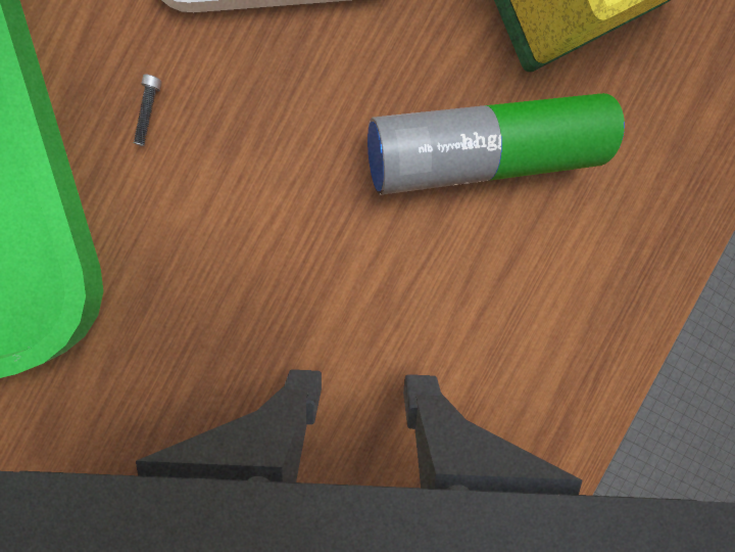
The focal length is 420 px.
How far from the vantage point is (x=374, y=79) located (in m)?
0.125

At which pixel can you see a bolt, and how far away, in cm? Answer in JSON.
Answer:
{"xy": [146, 107], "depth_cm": 11.3}

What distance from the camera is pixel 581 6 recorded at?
0.101 metres

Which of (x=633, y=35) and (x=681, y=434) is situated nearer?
(x=633, y=35)

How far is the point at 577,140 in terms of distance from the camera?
11.6cm

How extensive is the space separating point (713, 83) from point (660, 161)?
0.032 metres

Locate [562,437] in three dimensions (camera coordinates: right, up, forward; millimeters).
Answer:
(69, -56, 147)

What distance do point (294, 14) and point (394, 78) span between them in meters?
0.033

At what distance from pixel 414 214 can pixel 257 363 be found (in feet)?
0.219

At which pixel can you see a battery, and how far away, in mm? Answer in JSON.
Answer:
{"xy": [492, 142], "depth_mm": 111}

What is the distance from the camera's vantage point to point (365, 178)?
0.127 metres

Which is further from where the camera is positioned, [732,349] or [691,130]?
[732,349]

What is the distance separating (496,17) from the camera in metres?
0.129

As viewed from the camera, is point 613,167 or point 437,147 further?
point 613,167

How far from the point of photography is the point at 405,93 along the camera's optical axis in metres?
0.127

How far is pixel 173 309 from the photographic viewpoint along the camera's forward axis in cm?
12.2

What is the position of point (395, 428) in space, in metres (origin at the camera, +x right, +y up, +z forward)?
(0.009, -0.050, 0.136)

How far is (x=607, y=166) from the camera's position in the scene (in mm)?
140
